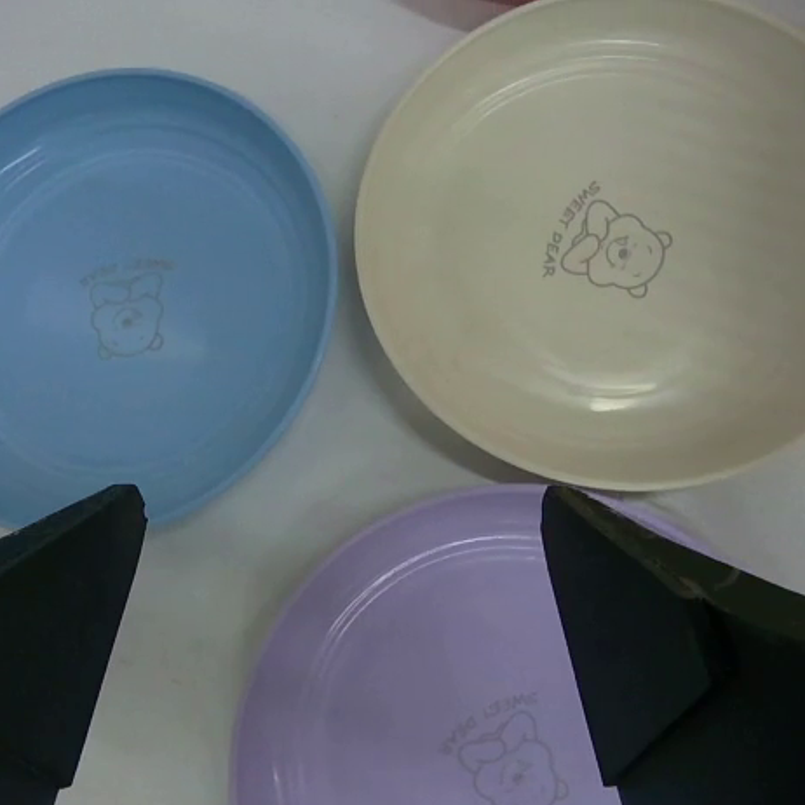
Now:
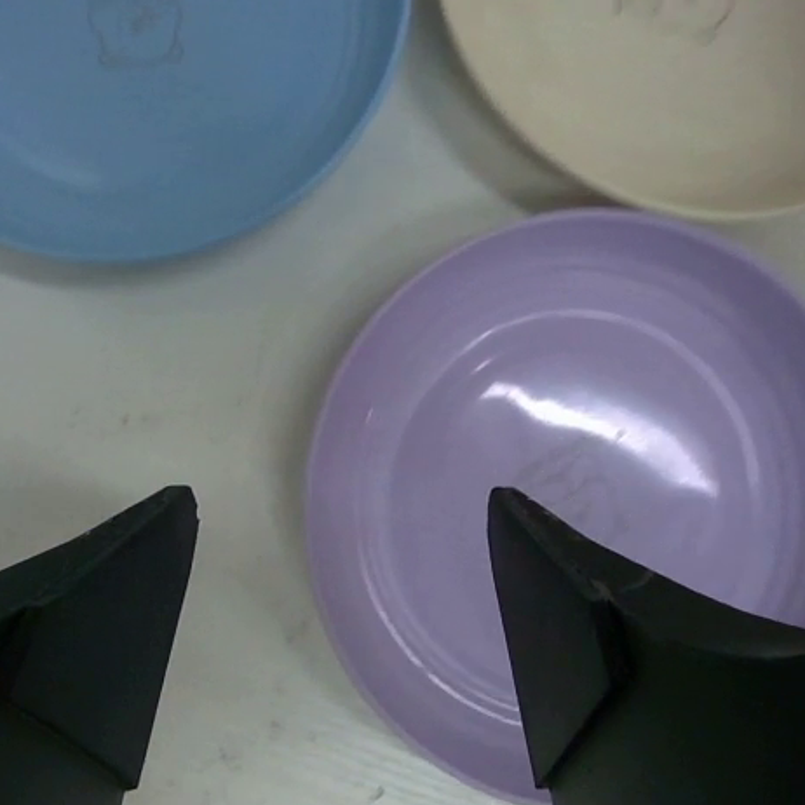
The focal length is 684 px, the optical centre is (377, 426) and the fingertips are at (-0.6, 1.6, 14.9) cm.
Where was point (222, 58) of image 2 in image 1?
[191, 349]
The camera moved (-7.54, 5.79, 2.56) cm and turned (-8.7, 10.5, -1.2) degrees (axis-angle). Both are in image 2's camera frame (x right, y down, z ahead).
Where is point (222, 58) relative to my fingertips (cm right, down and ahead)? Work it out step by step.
Same point in image 1: (191, 349)
Lens distortion: small
With the camera's turn undone = (191, 349) rotated by (8.7, -10.5, 1.2) degrees = (42, 225)
Disparity in x = 42 - 222 = -180 px
Pixels from centre = 42 - 377 = -335 px
Depth = (focal length × move right - pixels from centre × move ahead) / disparity = (684 × (-7.54) - (-335) × 2.56) / (-180) = (-5157.36 - (-857.6)) / (-180) = -4299.76 / (-180) = 23.9 cm
Right of the camera ≈ -5.5 cm
Down from the camera ≈ -13.0 cm
From the fingertips = (right, down, depth) - fingertips = (-5.5, -13.0, 23.9) - (-0.6, 1.6, 14.9) = (-4.9, -14.6, 9.0) cm
Would the fingertips close on that exact spot? no
